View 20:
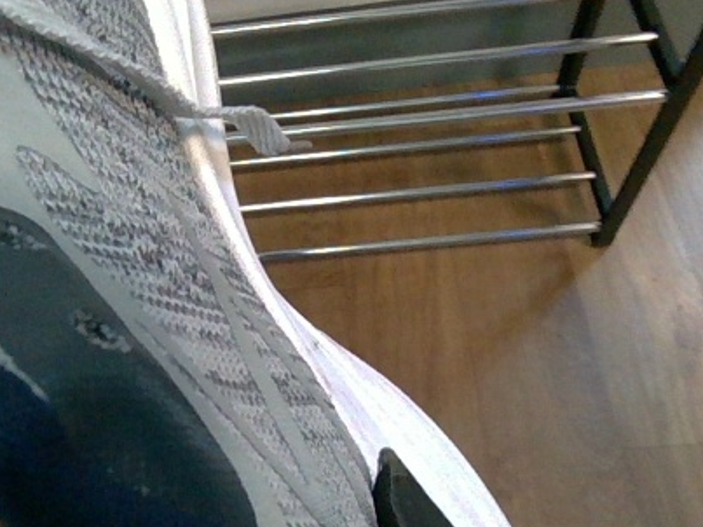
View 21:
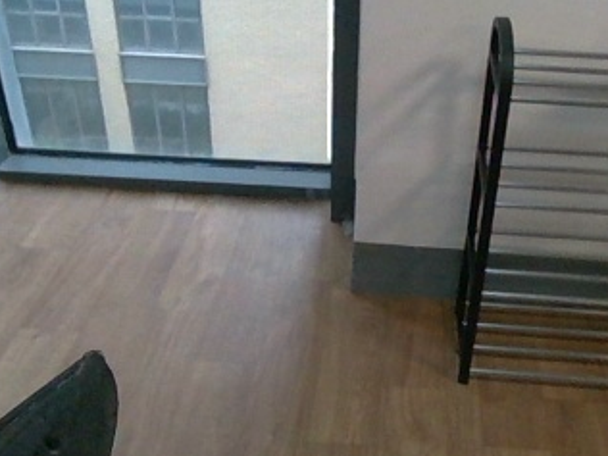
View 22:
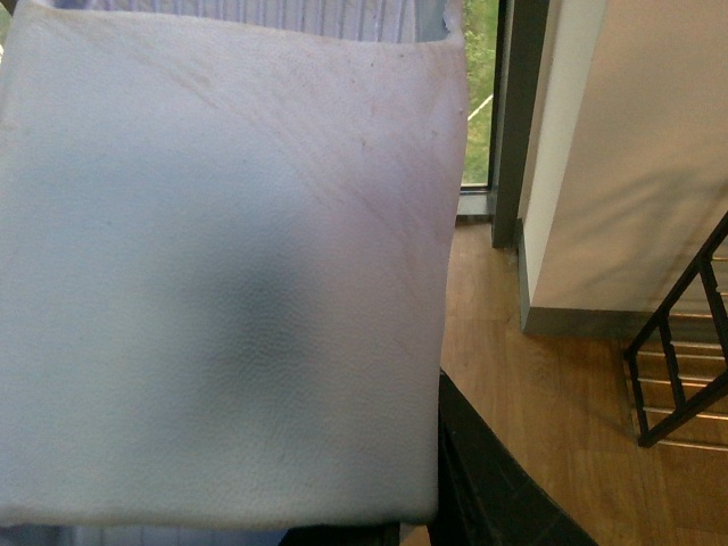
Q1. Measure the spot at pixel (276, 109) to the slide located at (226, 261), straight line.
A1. 2.4 cm

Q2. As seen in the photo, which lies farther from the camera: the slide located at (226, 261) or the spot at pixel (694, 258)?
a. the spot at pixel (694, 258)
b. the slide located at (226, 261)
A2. a

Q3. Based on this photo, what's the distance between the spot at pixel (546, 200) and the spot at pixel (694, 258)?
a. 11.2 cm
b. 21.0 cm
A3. b

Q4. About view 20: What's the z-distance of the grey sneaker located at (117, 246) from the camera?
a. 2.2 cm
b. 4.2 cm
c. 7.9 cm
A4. c

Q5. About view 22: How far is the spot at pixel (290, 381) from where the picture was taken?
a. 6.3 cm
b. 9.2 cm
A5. a

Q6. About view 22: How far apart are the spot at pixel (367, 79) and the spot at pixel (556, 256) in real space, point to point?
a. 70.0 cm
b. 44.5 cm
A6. a

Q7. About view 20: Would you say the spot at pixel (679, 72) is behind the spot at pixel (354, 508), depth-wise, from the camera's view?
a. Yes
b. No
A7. a

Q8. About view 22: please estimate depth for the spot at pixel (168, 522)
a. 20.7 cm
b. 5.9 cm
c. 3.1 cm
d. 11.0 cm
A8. b

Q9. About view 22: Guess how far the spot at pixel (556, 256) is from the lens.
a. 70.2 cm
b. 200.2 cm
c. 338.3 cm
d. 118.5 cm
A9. a

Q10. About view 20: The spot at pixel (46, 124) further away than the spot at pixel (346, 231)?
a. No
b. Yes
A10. a

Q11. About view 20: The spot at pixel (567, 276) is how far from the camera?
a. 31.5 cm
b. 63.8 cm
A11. b

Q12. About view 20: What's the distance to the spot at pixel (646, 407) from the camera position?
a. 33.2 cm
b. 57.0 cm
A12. b

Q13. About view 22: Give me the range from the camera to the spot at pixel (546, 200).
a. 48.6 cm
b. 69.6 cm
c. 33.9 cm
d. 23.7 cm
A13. b

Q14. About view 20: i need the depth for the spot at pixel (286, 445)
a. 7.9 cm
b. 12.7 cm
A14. a

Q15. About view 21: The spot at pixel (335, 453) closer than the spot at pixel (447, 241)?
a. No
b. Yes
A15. b

